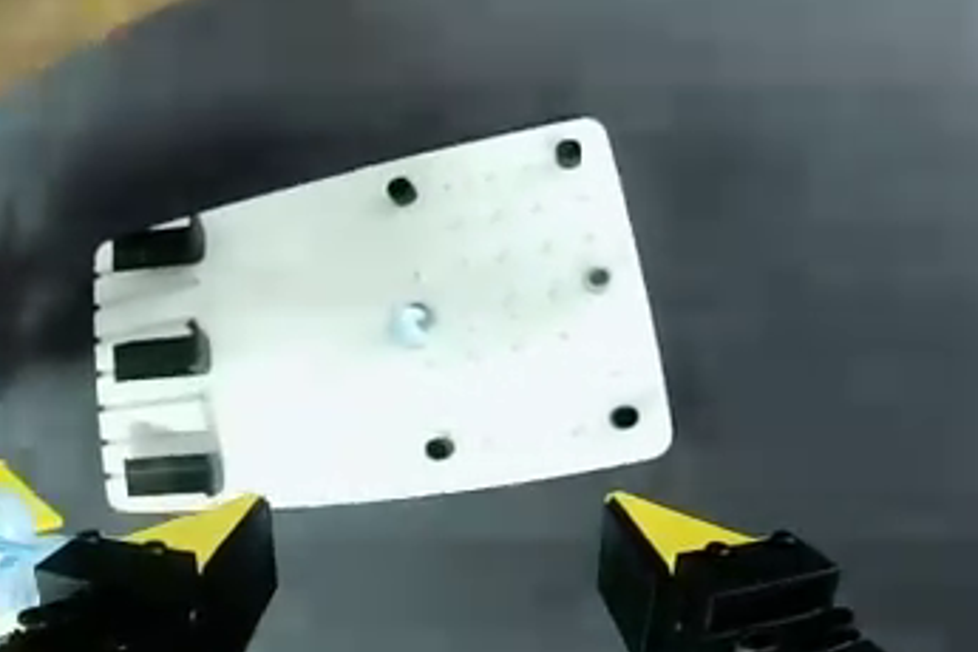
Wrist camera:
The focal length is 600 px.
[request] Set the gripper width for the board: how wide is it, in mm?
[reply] 158 millimetres.
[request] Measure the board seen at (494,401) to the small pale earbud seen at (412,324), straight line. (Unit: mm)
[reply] 49 millimetres.
